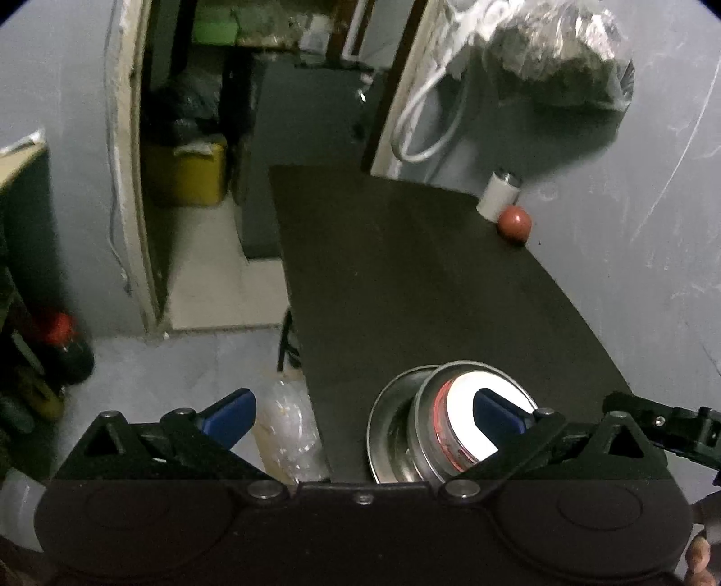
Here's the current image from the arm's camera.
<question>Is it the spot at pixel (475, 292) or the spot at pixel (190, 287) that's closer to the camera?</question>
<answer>When the spot at pixel (475, 292) and the spot at pixel (190, 287) are compared by distance to the camera, the closer is the spot at pixel (475, 292).</answer>
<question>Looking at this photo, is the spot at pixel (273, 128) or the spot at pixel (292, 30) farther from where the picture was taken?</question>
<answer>Looking at the spot at pixel (273, 128) and the spot at pixel (292, 30), the one further back is the spot at pixel (292, 30).</answer>
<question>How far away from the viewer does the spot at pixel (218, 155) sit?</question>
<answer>The spot at pixel (218, 155) sits 145.4cm from the camera.</answer>
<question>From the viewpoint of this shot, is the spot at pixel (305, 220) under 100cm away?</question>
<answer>yes</answer>
